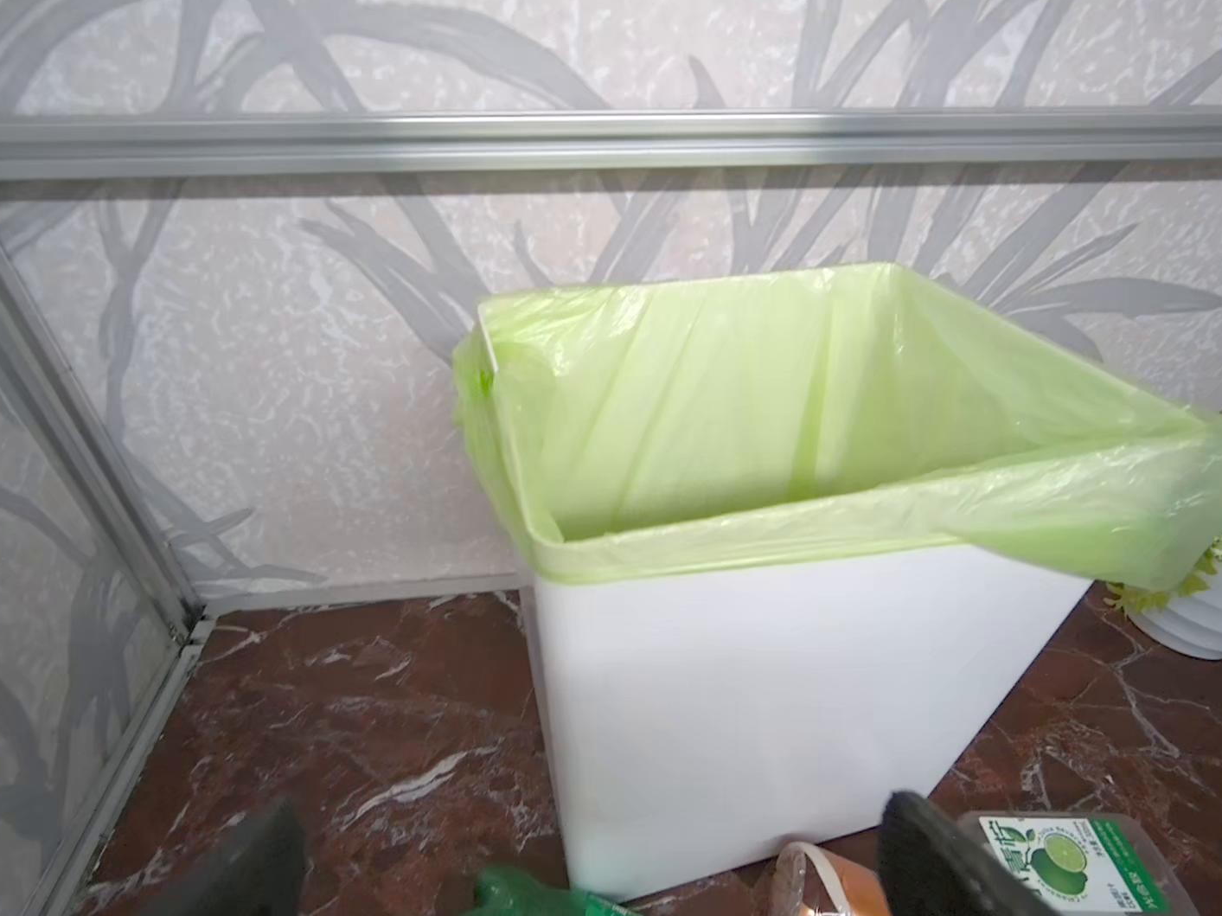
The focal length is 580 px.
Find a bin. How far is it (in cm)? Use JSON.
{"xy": [778, 671], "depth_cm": 26.1}
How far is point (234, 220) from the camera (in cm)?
42.5
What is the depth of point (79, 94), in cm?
37.3
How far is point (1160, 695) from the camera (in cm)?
51.2
